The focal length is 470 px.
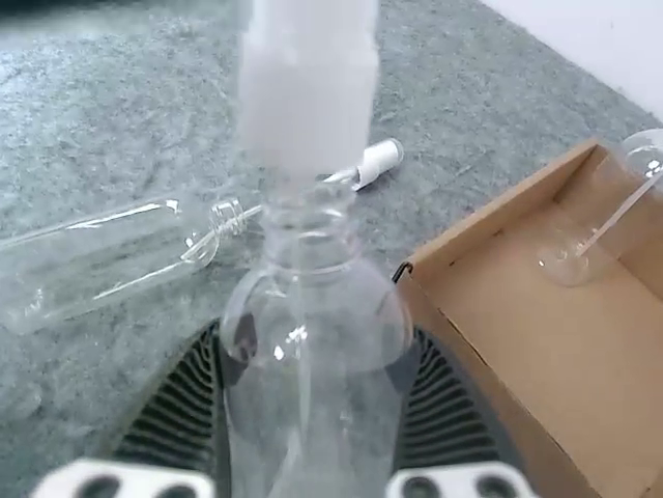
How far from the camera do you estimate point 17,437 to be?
0.640 feet

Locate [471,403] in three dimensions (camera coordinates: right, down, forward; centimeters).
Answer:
(2.8, 3.2, 9.9)

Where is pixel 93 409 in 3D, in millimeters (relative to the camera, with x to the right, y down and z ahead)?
(-108, 70, 205)

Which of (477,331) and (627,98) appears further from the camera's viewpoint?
(627,98)

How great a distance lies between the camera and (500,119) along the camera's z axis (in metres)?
0.343

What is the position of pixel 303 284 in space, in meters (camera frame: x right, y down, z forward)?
(-0.009, 0.008, 0.112)

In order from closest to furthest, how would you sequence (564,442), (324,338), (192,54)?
(324,338)
(564,442)
(192,54)

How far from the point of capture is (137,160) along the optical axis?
27.0 centimetres

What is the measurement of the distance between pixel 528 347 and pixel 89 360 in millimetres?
220

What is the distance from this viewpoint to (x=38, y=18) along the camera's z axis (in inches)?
12.52

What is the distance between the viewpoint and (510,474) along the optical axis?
0.257 feet

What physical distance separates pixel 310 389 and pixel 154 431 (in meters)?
0.037

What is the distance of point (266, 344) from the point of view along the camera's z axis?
0.113 m

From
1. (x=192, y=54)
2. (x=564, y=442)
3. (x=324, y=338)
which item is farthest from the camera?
(x=192, y=54)

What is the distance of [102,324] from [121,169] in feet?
0.302

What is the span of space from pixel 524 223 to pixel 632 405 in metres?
0.115

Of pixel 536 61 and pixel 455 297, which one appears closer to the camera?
pixel 455 297

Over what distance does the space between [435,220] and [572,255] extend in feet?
0.283

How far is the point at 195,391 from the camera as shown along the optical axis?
103 mm

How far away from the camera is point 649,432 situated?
237mm

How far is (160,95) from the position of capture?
0.974 ft

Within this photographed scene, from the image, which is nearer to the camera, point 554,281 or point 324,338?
point 324,338

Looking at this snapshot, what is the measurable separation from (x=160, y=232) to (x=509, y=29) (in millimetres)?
341
